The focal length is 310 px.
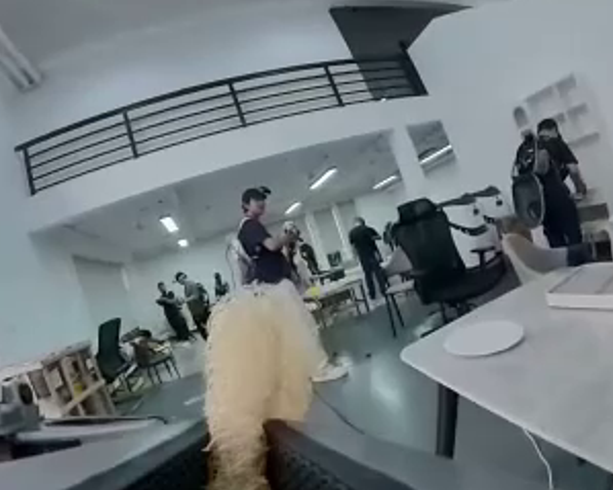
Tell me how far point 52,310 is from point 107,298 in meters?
1.592

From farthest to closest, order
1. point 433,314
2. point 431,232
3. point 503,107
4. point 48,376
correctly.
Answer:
point 503,107, point 433,314, point 431,232, point 48,376

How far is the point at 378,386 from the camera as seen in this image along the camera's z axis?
79.21 inches

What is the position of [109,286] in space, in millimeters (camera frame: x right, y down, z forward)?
(-3374, 701, 4617)

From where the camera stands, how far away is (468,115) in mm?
3956

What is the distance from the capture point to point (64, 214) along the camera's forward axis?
3.027m

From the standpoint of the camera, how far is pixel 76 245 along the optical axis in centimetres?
379.7

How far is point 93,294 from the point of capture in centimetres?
408.7

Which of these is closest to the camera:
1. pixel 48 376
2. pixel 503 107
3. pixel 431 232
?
pixel 48 376

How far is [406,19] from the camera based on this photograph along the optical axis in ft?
16.079

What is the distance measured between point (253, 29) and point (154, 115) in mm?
2016

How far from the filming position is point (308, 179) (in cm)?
489.2

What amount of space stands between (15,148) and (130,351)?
11.047 feet

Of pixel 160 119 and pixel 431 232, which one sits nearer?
pixel 431 232

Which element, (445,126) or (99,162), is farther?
(445,126)

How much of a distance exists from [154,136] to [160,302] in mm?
2892

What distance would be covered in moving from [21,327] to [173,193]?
2.400 meters

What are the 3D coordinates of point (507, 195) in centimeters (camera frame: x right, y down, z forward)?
(255.2, -62.6, 369.9)

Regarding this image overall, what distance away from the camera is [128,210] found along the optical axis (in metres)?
3.611

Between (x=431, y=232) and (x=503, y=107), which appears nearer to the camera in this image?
(x=431, y=232)

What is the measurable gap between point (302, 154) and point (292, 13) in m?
2.467

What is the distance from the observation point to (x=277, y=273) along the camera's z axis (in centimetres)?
226.4

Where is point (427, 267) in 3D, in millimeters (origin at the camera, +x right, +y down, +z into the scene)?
(938, 168, 2380)
